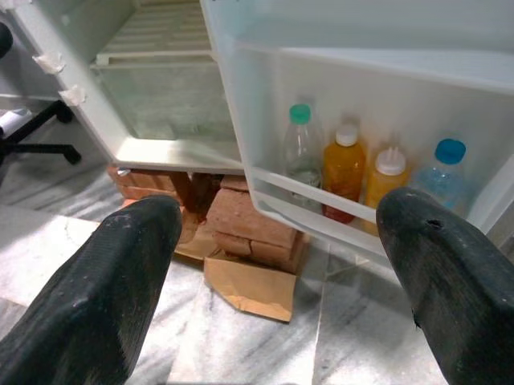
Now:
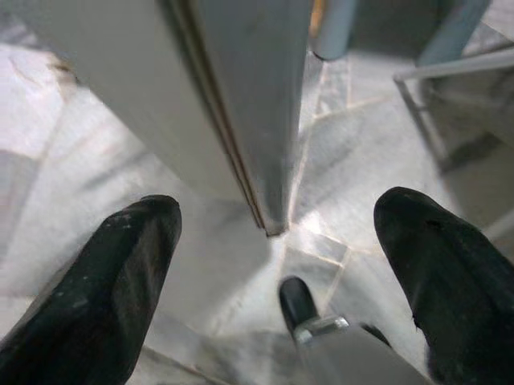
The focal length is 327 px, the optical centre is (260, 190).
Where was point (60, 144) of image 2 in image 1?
hidden
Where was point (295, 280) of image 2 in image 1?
out of view
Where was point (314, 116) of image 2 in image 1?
[326, 274]
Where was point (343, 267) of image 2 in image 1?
out of view
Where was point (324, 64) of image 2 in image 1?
hidden
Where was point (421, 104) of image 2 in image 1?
hidden
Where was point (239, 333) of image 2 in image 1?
out of view
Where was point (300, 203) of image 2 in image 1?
[320, 365]
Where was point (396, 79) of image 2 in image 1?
hidden
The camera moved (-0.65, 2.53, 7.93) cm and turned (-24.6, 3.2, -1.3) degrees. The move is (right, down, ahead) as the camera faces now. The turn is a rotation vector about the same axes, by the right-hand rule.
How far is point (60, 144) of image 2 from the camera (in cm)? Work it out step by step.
Same point in image 1: hidden, so can't triangulate
Estimated depth ≈ 77.2 cm
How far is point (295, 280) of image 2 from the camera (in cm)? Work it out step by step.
Same point in image 1: out of view, so can't triangulate
Estimated depth ≈ 64.9 cm
